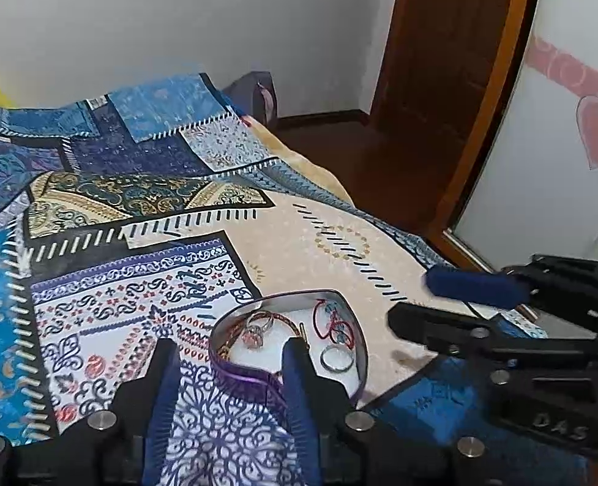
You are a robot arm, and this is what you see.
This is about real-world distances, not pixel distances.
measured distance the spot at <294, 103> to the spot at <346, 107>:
17.2 inches.
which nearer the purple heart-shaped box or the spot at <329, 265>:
The purple heart-shaped box.
